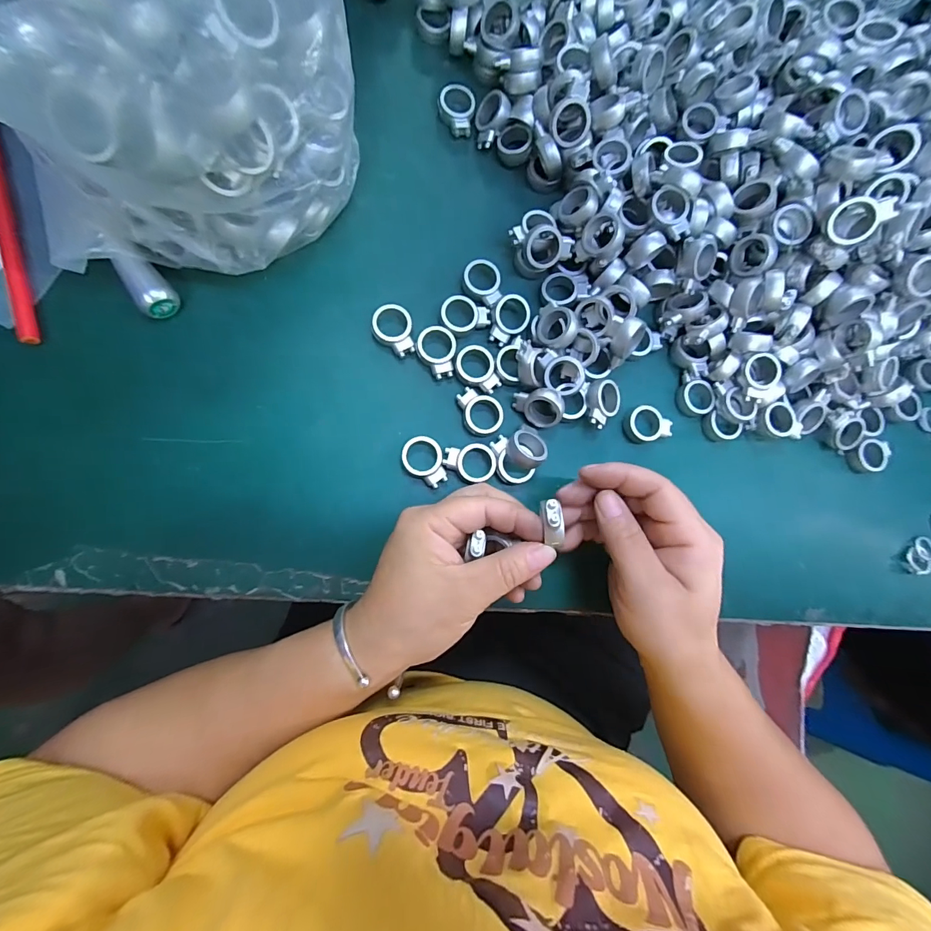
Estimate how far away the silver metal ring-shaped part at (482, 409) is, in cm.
27.5
